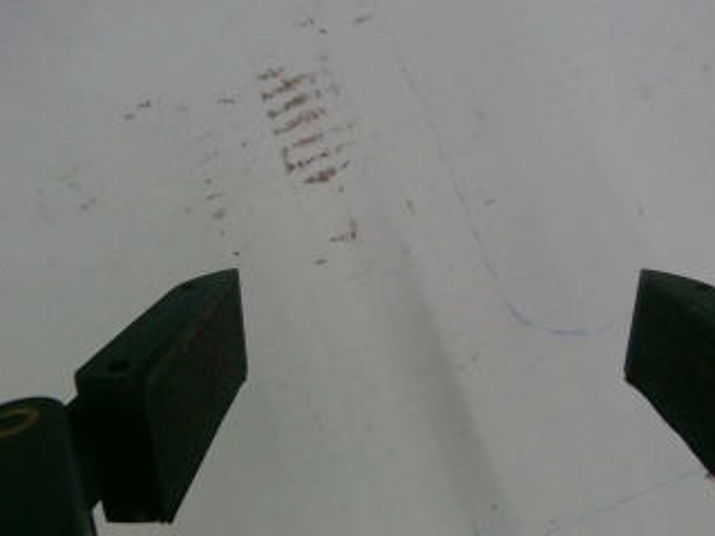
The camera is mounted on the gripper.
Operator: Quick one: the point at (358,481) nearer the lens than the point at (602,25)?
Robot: Yes
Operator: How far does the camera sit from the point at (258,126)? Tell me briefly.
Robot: Its depth is about 258 millimeters.
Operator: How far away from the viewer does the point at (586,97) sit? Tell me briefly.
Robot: Estimated at 248 millimeters.
